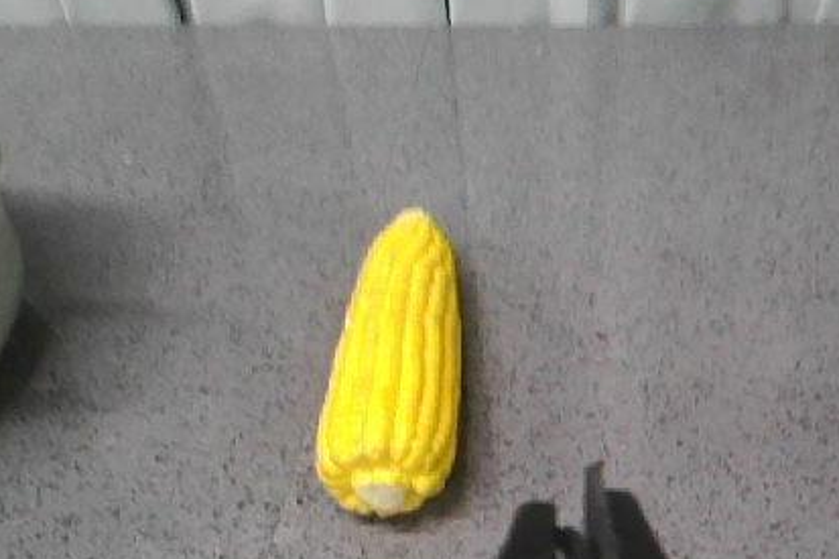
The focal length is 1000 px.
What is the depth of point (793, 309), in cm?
47.6
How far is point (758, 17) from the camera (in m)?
0.740
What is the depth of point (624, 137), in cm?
60.8
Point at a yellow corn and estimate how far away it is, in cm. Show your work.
Pixel: (389, 425)
Edges: (334, 358), (460, 366)
Size in the image = sqrt((460 - 334)^2 + (366 - 358)^2) = 126 px
True size ≈ 4.9 cm
Distance from the camera = focal length * true size / size in the image = 1000 * 4.9 / 126 = 38.9 cm
